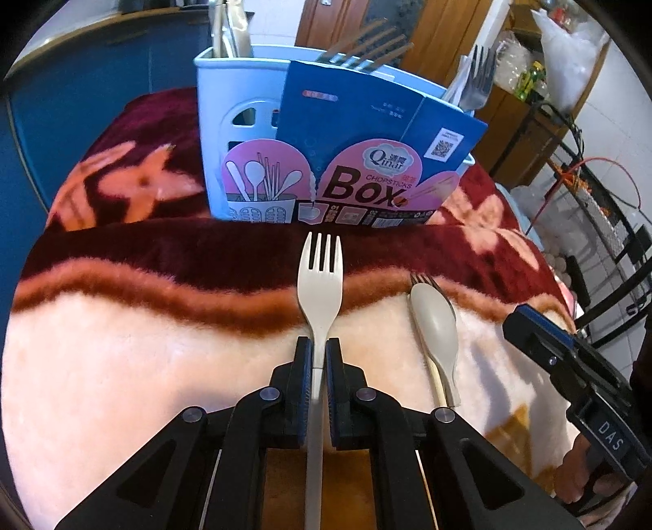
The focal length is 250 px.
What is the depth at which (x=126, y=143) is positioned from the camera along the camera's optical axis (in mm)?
181

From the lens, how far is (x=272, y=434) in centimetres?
6.5

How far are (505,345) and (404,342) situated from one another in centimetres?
9.8

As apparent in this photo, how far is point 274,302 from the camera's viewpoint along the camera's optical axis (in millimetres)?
132

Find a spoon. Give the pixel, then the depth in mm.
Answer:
[434, 326], 134 mm

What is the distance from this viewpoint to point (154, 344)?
0.10m

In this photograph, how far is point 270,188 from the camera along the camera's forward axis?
13.7 cm

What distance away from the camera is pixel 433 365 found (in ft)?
0.43

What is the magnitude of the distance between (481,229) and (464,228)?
0.03m

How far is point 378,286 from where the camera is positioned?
6.01 inches

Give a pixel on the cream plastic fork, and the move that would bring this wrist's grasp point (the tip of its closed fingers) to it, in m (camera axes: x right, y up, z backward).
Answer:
(320,281), offset (0.000, 0.033, -0.009)

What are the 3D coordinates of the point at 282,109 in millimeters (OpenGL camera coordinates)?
(-18, 77, -96)

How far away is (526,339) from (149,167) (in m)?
0.30

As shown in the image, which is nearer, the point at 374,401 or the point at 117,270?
the point at 374,401

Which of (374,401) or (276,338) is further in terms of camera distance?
(276,338)

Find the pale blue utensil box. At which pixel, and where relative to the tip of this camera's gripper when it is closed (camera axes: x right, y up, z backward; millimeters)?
(245,118), offset (-36, 112, 31)

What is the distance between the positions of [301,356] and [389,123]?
4.65 inches

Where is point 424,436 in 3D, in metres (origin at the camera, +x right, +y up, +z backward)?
(0.032, -0.049, -0.063)

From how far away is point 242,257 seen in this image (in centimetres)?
14.3

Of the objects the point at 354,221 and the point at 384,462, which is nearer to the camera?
the point at 384,462
